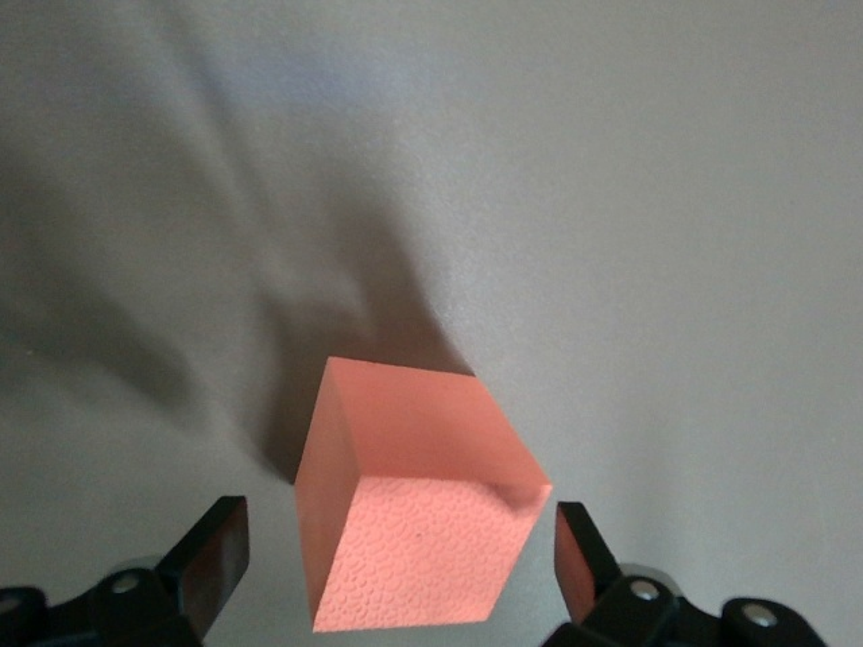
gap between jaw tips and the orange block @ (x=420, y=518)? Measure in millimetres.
26 millimetres
